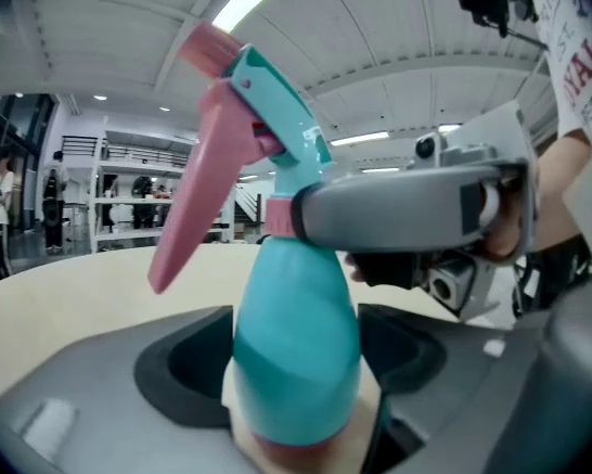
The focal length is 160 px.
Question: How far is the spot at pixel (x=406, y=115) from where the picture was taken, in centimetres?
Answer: Approximately 232.8 centimetres

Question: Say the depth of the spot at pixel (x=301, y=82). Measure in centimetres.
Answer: Approximately 187.4 centimetres

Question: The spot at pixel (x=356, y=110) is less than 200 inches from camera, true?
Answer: Yes

